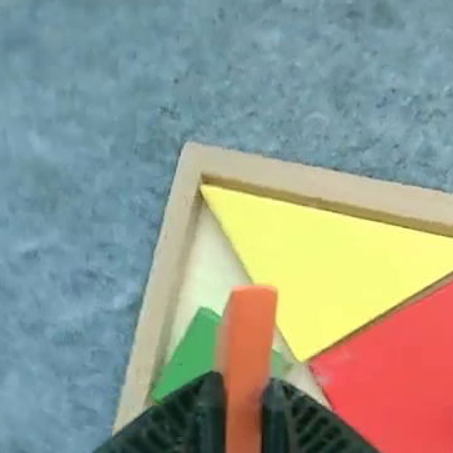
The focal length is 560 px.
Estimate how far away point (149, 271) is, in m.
0.203
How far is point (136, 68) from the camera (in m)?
0.211
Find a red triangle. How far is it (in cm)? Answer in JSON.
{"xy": [399, 379], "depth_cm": 17.1}
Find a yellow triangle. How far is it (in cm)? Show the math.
Position in the image: (341, 270)
Edge pixels: (314, 354), (344, 215)
Size in the image = sqrt((344 - 314)^2 + (354 - 215)^2) = 142 px
True size: about 4.5 cm
Distance from the camera = focal length * true size / size in the image = 560 * 4.5 / 142 = 17.7 cm
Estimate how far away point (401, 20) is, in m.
0.189
